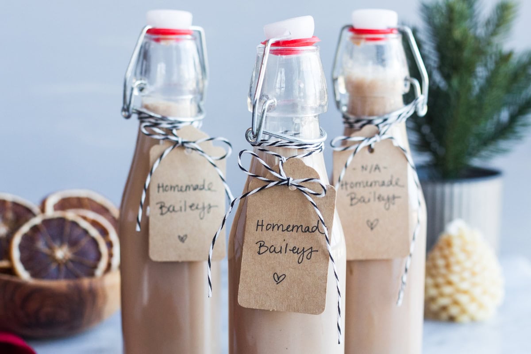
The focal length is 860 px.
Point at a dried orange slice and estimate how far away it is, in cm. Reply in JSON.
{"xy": [58, 248], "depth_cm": 61.8}
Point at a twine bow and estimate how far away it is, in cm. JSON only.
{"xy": [172, 136], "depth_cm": 49.8}
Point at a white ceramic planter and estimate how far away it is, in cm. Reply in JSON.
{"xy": [464, 204], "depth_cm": 74.3}
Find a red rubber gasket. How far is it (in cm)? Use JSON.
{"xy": [291, 45], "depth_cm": 43.3}
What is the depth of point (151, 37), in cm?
50.4
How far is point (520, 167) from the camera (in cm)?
96.2
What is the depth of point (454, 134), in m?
0.732
